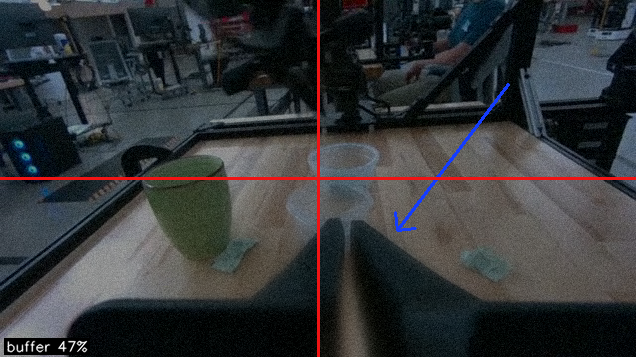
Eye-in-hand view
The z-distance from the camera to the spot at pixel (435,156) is 60 centimeters.
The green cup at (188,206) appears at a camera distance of 35 centimeters.
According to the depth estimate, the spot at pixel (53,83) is 379 centimeters from the camera.
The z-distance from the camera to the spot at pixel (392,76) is 177 centimeters.
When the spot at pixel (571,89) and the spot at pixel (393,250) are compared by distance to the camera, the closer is the spot at pixel (393,250).
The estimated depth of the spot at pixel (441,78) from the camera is 72 centimeters.
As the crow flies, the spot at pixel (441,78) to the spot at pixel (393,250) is 73 centimeters.
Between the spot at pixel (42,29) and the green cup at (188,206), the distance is 442 centimeters.
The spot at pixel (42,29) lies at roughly 336 centimeters from the camera.
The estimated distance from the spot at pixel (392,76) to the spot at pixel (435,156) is 131 centimeters.
